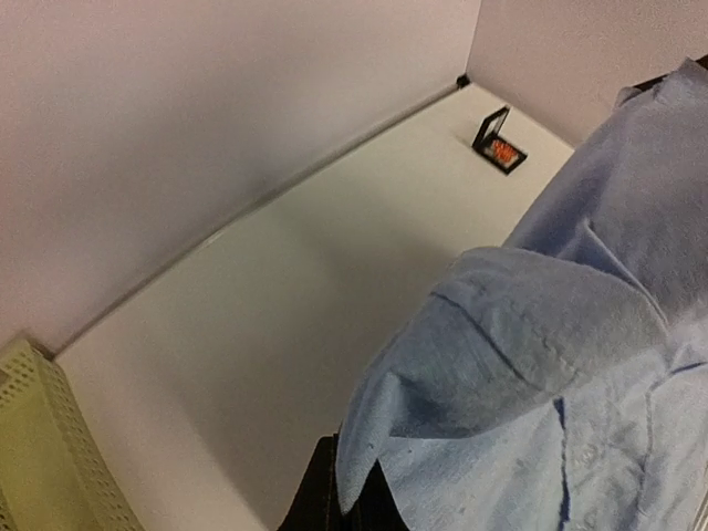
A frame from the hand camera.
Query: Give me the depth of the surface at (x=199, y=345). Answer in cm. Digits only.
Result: 46.3
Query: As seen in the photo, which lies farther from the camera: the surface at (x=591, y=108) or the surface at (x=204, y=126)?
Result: surface at (x=591, y=108)
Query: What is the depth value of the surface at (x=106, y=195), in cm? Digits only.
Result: 36.8
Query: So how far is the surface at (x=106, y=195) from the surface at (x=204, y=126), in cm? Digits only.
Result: 14.1
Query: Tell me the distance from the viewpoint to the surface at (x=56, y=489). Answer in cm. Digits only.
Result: 34.0
